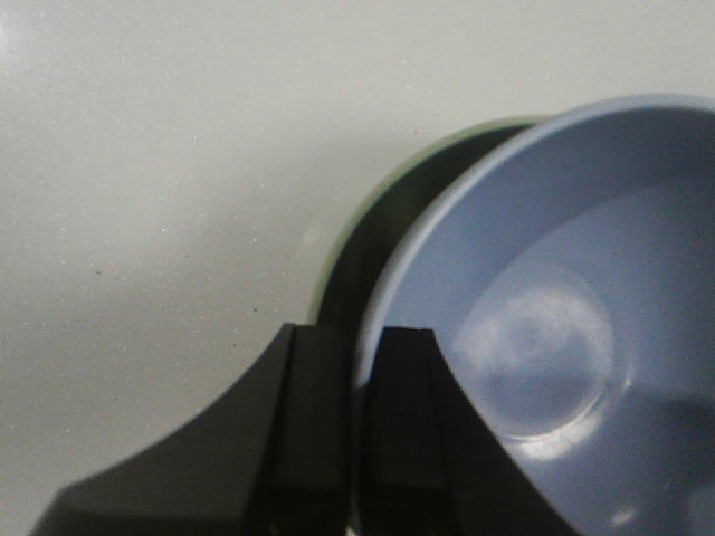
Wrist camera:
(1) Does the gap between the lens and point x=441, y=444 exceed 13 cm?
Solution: no
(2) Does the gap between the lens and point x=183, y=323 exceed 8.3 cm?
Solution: yes
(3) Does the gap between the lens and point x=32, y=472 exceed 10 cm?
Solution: yes
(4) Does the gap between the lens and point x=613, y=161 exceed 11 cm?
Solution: yes
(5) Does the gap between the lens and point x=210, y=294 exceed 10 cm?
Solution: yes
